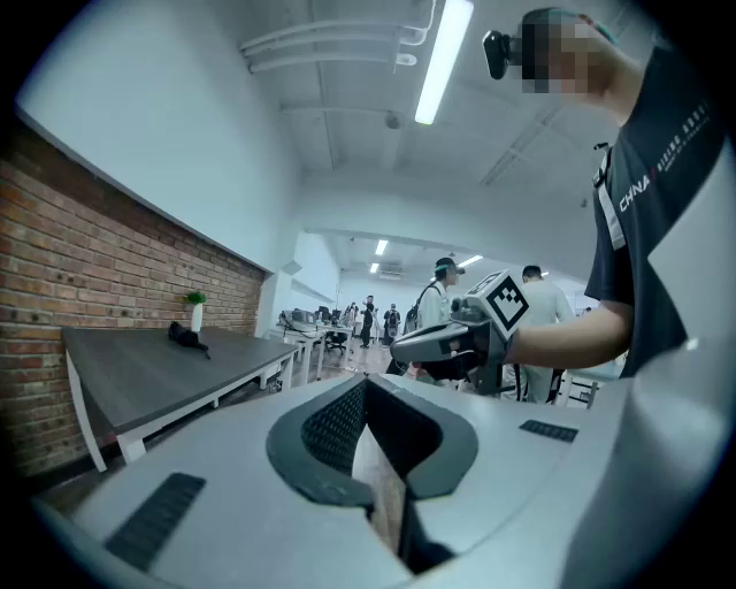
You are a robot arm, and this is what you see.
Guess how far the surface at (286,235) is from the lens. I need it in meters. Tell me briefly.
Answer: 2.17 m or so.
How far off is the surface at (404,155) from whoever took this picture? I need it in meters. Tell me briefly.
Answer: 2.20 m.
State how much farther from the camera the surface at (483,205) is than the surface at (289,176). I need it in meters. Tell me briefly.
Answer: It's 0.43 m deeper.
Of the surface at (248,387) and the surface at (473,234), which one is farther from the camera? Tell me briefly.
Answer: I think the surface at (473,234).
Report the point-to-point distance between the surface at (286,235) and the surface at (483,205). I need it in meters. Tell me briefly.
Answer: It's about 3.14 m.
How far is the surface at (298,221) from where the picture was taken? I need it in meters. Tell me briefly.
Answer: Close to 2.23 m.
